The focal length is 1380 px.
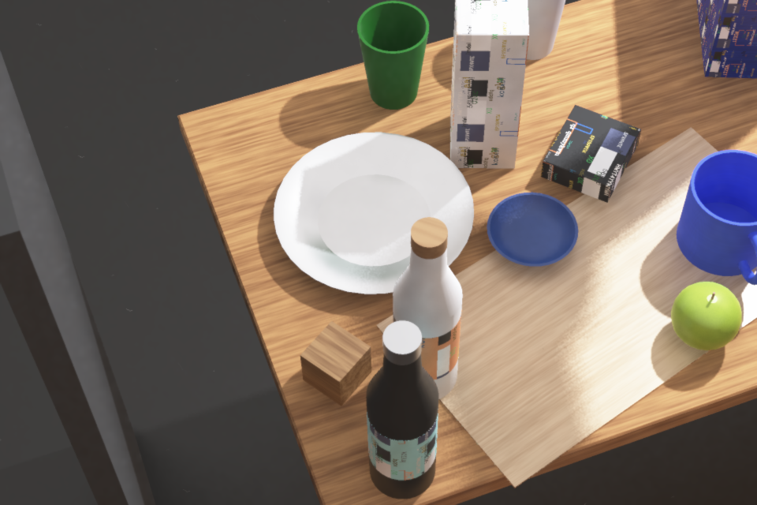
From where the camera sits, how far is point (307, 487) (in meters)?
1.938

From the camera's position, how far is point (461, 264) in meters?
1.374

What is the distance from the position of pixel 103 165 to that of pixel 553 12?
103.6 cm

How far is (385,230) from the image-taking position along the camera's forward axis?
1394 mm

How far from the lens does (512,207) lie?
4.583 feet

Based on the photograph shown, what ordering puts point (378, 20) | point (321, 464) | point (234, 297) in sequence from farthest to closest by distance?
point (234, 297), point (378, 20), point (321, 464)

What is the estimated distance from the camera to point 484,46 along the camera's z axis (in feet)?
4.229

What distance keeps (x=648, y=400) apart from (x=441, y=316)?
0.244m

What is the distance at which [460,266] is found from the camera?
1373 millimetres

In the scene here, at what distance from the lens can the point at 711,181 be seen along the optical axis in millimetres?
1373

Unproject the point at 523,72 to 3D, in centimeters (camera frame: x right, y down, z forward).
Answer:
(13.9, -17.2, 131.7)

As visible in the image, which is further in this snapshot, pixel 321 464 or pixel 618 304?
pixel 618 304

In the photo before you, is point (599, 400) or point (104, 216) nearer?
point (599, 400)

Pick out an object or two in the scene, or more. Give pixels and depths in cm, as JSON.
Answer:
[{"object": "box", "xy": [591, 153], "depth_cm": 141.3}, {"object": "bottle", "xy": [402, 417], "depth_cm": 111.1}]

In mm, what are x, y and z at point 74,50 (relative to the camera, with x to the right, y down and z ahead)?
(-533, -354, 2416)

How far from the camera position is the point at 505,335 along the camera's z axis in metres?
1.324

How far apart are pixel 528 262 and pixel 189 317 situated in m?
0.864

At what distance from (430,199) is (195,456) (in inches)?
28.55
